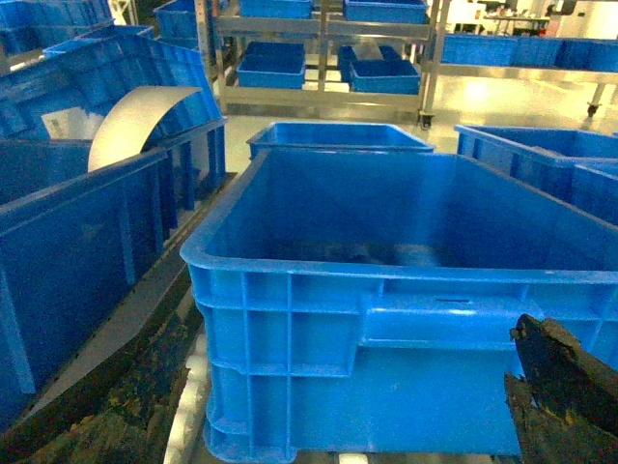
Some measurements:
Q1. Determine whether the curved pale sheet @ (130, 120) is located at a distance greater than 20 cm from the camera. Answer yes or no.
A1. yes

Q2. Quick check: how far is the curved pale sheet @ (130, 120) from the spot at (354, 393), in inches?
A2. 18.9 in or so.

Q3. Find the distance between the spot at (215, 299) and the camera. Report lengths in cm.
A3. The depth is 22.9 cm.

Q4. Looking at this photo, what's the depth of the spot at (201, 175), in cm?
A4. Roughly 83.4 cm.

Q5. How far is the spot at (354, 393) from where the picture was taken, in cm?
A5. I'd say 26.4 cm.

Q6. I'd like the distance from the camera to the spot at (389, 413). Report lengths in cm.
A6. Depth: 27.1 cm.

